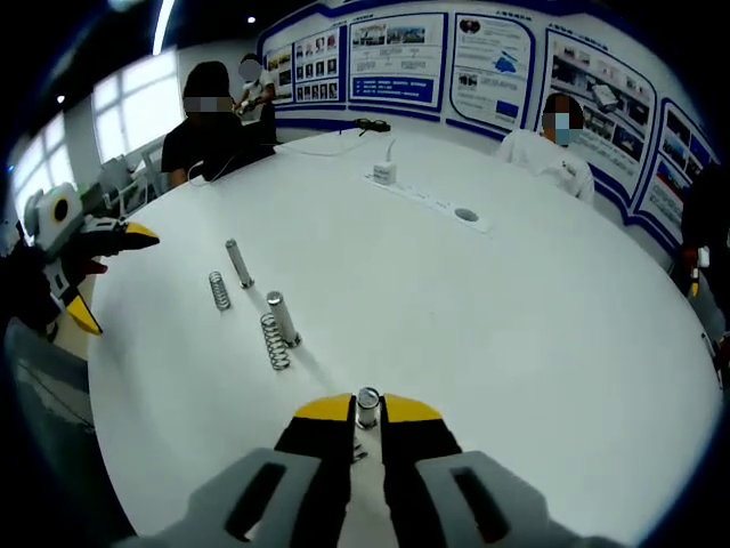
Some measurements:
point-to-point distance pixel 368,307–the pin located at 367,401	11.9 centimetres.
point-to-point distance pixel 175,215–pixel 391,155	54.6 centimetres.
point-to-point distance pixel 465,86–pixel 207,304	219.9 centimetres.
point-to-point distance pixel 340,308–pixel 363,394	11.6 centimetres.
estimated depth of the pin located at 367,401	10.9 centimetres.
